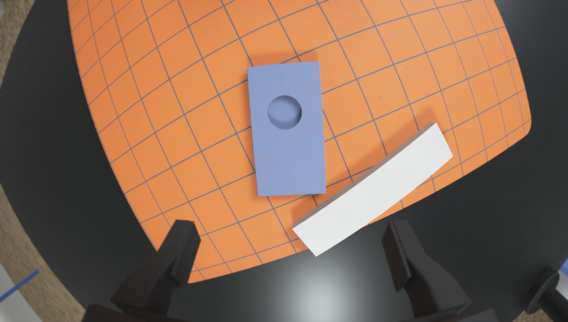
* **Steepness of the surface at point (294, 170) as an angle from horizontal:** 0 degrees
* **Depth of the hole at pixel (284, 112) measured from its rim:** 0.2 in
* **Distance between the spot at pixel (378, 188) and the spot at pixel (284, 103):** 3.8 in
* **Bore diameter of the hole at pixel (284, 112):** 1.0 in
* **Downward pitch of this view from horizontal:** 78 degrees
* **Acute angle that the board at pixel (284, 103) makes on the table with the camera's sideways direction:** 86 degrees
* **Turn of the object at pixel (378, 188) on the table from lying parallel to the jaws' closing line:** 37 degrees
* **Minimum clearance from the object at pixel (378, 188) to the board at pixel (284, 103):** 0.3 in
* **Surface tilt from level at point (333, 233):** 0 degrees
